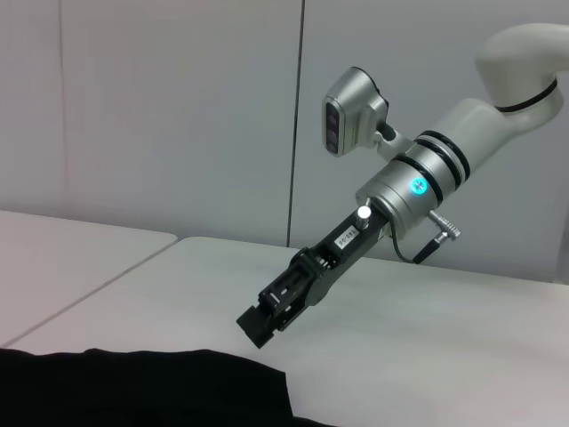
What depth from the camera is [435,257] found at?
0.763 metres

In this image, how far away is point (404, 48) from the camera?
2.335 ft

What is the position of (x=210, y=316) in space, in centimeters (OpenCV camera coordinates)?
(-7.0, 10.3, 55.6)

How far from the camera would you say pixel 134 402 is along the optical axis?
0.385 m

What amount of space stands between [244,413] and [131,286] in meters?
0.291

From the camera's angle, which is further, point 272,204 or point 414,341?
point 272,204

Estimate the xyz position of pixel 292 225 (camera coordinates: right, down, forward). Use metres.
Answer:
(0.020, 0.014, 0.805)

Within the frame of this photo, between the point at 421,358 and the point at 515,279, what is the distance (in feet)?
0.948

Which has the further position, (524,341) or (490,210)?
(490,210)

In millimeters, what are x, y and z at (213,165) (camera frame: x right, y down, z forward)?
(-97, -75, 808)

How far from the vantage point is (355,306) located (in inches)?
23.68

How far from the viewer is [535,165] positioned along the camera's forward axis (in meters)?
0.708

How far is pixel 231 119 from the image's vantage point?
2.575 feet

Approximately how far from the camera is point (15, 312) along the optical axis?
53.5cm

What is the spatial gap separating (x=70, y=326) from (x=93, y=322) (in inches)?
0.83

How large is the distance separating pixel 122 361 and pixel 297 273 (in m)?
0.158

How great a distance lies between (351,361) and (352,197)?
0.334 metres

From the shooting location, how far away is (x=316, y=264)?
1.379ft

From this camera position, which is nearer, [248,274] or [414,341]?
[414,341]

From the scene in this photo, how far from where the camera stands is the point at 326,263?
1.399 feet

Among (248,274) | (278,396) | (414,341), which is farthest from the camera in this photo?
(248,274)

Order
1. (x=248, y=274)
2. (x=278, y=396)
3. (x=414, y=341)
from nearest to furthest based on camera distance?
1. (x=278, y=396)
2. (x=414, y=341)
3. (x=248, y=274)

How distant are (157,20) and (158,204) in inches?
10.54
